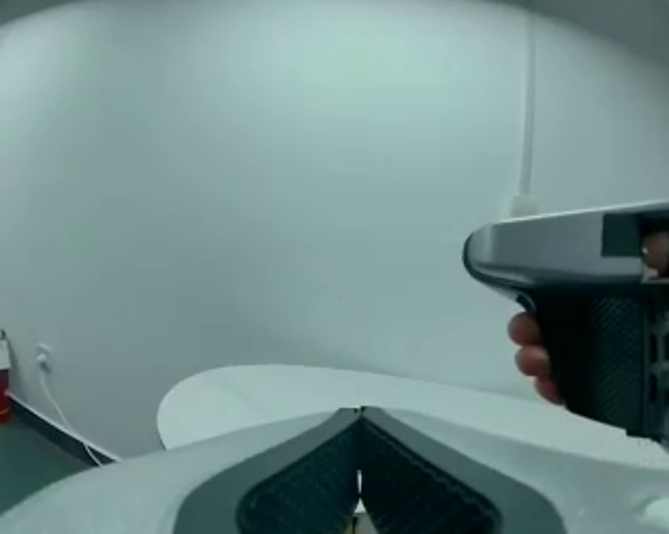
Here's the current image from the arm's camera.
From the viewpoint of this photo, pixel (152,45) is 111.4 cm away.
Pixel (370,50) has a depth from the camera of 97.9 cm.
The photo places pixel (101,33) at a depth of 116.3 cm.
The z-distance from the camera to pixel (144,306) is 110.8 cm.
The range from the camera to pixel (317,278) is 99.8 cm.
